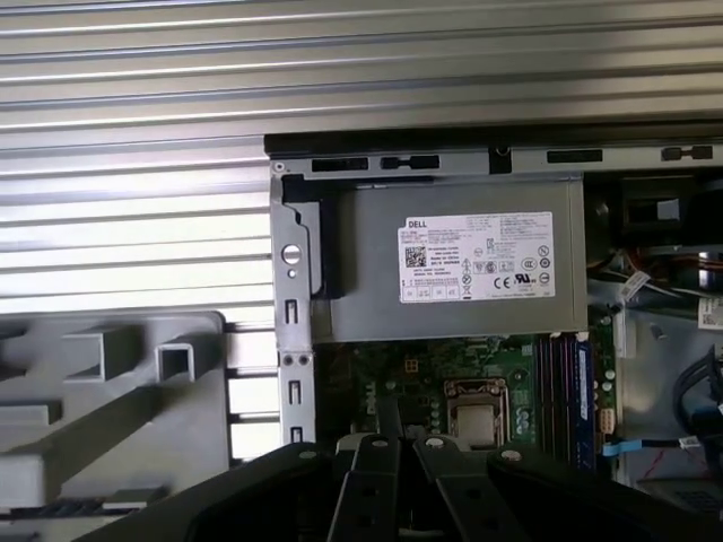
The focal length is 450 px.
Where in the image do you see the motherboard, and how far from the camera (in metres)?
[374, 373], 0.367 metres

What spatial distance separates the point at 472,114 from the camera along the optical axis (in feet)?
1.219

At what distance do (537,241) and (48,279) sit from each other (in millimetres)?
394

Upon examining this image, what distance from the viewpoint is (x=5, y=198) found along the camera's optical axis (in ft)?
1.250

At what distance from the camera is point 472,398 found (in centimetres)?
36.4

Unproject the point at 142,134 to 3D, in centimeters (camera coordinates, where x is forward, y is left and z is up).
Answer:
(37.7, 18.7, 12.0)

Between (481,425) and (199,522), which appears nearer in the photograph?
(199,522)

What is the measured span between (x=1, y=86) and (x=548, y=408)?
0.534 meters

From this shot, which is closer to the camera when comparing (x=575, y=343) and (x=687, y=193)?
(x=687, y=193)

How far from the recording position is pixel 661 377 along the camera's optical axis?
38.2cm

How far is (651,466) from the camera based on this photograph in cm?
38.5

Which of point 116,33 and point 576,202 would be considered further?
point 116,33

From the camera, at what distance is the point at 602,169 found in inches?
8.37

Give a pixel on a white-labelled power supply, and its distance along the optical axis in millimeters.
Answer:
(451, 272), 223 millimeters

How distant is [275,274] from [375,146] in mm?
77

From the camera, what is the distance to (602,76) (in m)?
0.369

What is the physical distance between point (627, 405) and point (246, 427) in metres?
0.330

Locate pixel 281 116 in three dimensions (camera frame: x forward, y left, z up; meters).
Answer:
(0.374, 0.068, 0.134)

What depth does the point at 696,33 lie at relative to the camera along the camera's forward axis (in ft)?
1.202
